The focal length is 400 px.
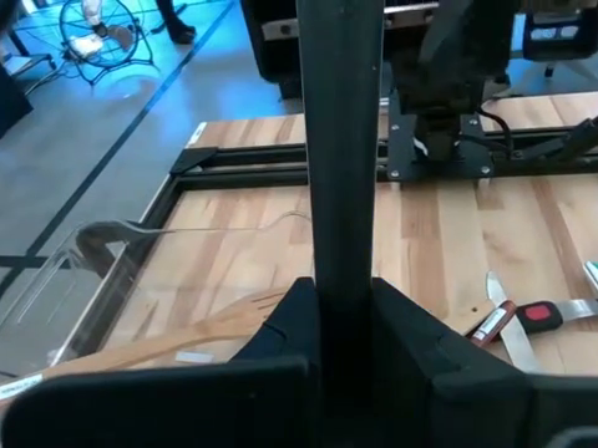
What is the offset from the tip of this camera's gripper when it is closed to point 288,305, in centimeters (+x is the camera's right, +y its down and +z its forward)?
(-1.7, -0.3, -2.3)

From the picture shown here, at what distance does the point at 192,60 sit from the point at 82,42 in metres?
0.852

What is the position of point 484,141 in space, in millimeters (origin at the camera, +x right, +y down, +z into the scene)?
(226, -101, 483)

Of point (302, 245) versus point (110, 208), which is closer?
point (302, 245)

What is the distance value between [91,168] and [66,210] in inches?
14.45

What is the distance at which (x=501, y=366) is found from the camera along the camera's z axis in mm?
60

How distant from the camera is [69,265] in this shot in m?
0.436

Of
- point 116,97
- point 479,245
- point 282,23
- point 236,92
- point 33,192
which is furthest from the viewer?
point 116,97

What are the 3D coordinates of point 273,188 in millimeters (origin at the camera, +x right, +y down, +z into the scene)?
(-35, -49, 563)

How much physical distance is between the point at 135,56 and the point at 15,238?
198.5 cm

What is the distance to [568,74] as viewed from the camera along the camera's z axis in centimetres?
198.1

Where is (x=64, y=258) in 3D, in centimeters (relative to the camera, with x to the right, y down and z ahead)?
(-24.5, 3.6, 42.9)

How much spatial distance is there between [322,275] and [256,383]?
0.055 metres

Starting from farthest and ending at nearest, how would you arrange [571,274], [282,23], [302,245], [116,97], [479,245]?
[116,97]
[302,245]
[479,245]
[571,274]
[282,23]

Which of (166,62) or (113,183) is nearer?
(113,183)

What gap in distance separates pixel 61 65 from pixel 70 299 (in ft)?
12.659

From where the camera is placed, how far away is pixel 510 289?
1.247ft

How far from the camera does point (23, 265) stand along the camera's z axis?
1.892 m

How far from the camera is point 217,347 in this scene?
0.400 metres

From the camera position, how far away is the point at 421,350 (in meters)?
0.065

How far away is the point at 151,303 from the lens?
0.461m

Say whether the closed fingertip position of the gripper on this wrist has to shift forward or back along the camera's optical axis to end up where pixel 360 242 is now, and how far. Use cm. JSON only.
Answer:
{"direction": "back", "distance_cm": 2.4}

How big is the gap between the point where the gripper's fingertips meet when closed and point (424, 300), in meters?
0.307

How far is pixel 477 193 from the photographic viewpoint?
1.565 ft

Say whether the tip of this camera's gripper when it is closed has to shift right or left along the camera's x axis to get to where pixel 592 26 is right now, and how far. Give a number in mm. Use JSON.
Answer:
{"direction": "right", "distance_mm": 131}

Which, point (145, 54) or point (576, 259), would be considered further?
point (145, 54)

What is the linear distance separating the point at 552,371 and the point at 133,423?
0.375m
